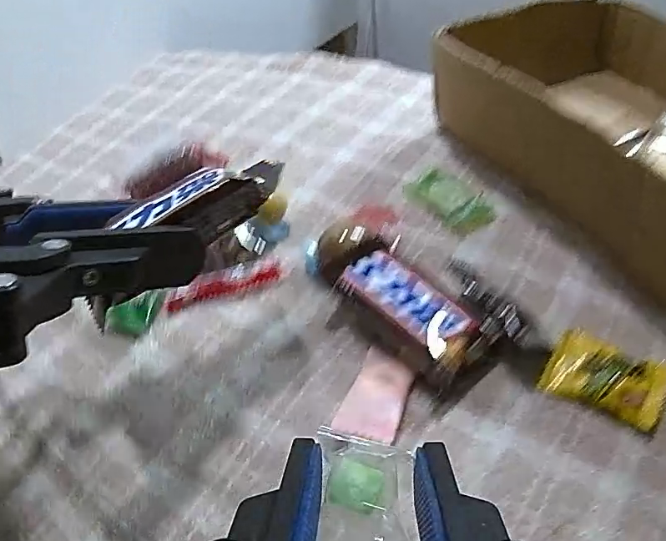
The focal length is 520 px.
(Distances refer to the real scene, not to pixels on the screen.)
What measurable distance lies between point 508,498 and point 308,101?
29.2 centimetres

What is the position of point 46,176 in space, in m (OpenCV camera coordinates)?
(-0.228, -0.080, 0.362)

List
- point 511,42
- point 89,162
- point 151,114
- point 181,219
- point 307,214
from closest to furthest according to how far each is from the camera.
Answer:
point 181,219 < point 307,214 < point 511,42 < point 89,162 < point 151,114

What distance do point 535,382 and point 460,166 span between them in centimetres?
13.9

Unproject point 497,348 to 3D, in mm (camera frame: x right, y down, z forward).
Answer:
(62, 29, 187)

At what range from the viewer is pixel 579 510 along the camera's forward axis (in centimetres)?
14.0

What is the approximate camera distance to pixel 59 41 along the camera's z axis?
0.422 metres

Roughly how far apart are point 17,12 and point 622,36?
50.7 cm

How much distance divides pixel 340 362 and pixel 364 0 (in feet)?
2.522

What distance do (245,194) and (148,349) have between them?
0.098 meters

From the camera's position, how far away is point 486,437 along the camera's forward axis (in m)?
0.166

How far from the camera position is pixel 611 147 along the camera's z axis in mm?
175

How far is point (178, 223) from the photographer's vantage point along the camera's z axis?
0.502ft

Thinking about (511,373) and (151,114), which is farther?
(151,114)

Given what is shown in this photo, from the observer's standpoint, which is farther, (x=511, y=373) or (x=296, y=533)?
(x=511, y=373)

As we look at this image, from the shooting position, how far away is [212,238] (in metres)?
0.159

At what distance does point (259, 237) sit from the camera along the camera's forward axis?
0.249 meters

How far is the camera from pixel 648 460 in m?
0.147

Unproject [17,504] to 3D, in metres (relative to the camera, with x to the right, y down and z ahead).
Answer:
(-0.135, 0.093, 0.170)

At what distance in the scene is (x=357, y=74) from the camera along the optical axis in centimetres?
37.2

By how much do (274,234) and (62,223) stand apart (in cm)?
11.6

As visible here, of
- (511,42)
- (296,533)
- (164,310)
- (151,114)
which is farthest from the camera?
(151,114)

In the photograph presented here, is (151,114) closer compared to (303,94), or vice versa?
(303,94)
